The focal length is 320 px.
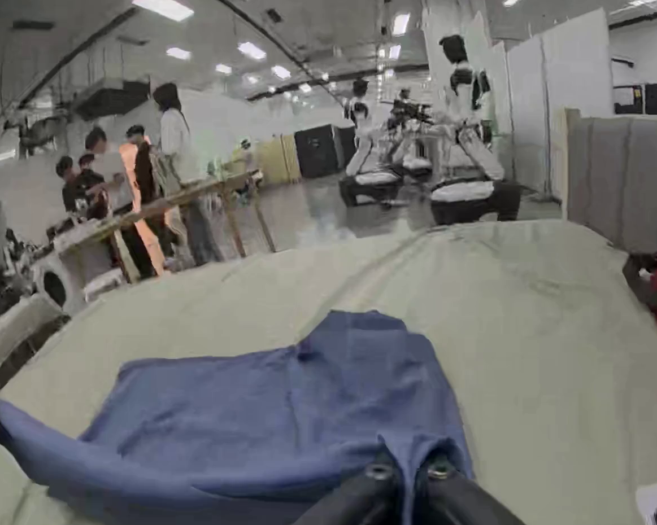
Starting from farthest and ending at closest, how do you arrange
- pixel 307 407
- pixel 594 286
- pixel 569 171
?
pixel 569 171 > pixel 594 286 > pixel 307 407

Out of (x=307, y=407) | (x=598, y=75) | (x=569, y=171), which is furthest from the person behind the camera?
(x=598, y=75)

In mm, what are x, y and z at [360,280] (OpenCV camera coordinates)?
(71, 40, 729)

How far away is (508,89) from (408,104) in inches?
87.45

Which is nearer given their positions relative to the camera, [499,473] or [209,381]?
[499,473]

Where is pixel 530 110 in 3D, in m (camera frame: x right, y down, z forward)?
(2.017, -1.758, 2.770)

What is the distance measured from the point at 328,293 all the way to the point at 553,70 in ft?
10.14

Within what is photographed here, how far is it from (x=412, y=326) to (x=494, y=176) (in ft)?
7.13

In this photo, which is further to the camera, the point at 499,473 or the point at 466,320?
the point at 466,320

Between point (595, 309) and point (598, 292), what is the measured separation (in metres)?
0.07

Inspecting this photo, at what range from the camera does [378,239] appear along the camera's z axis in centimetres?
98.4

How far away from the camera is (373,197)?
146.94 inches

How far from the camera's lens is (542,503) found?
0.18 meters

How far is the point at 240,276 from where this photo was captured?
0.97 metres

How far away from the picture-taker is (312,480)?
0.25 metres

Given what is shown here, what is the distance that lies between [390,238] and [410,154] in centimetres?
419.1

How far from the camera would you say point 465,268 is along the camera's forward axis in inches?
25.90

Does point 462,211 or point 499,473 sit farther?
point 462,211

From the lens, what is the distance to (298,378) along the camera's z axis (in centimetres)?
43.4

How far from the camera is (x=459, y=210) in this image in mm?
2235

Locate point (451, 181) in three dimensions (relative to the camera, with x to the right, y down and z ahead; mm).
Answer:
(966, -689, 2448)

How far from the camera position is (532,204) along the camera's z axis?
2.66 m

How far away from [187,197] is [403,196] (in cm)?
270.3
